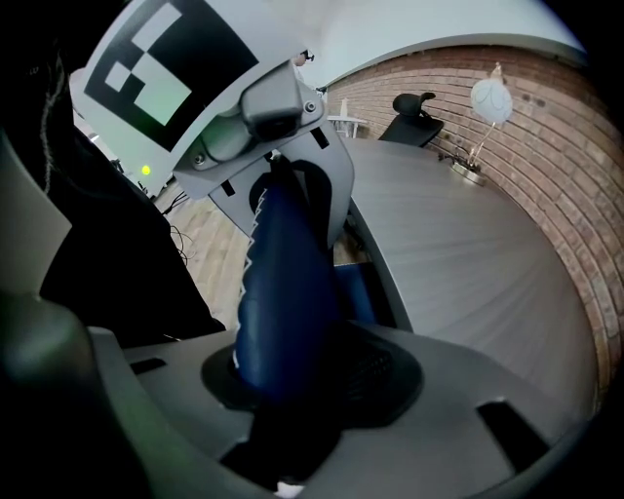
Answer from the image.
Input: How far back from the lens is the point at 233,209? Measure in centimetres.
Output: 9.8 cm
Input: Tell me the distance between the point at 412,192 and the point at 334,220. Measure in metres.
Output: 0.197 m
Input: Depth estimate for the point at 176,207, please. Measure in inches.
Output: 61.8 in
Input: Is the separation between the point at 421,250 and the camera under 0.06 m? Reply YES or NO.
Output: NO
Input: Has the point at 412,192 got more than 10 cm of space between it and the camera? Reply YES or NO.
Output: YES
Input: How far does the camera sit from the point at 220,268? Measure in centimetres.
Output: 98.0 cm
